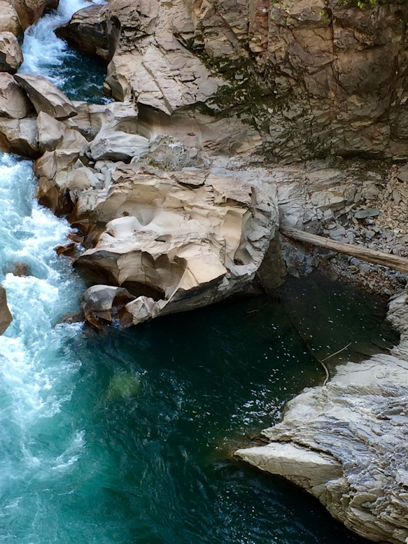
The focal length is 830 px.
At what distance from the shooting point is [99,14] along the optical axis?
22150 mm

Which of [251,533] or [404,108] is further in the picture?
[404,108]

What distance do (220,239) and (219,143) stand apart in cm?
425

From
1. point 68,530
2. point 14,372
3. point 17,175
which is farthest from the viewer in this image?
point 17,175

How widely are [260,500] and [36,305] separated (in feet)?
17.4

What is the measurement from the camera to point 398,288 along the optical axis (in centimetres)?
1768

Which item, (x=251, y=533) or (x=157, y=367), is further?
(x=157, y=367)

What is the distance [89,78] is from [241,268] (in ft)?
25.7

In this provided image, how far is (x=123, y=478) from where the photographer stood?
12258 millimetres

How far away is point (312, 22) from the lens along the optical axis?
19.4 metres

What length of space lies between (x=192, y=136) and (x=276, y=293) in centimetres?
472

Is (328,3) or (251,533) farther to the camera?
(328,3)

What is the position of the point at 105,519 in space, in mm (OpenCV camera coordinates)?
(-1389, 3494, 11568)

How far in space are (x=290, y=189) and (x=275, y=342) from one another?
470 centimetres

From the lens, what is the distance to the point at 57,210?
16918mm

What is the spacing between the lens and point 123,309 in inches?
597

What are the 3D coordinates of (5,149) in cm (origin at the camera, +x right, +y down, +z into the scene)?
(-416, -254, 1770)

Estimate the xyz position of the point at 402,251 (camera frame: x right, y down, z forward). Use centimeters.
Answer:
(439, -43, 1827)

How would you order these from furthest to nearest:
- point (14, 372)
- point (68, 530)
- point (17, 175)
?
point (17, 175), point (14, 372), point (68, 530)

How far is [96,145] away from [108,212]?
2116 mm

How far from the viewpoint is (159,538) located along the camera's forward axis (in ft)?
37.9

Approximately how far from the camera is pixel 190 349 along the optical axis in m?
15.2

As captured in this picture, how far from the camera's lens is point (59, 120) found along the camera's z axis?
18434mm
